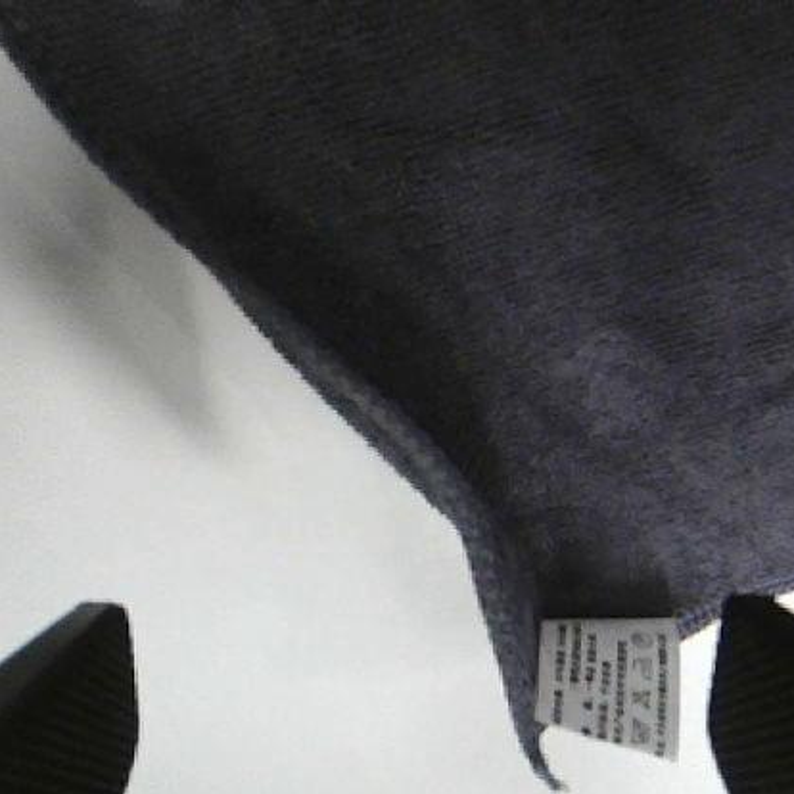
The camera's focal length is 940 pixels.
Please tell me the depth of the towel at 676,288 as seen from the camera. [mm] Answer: 153
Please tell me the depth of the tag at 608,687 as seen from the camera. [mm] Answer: 174
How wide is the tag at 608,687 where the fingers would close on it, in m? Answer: 0.025
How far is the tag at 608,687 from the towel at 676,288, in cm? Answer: 7.4
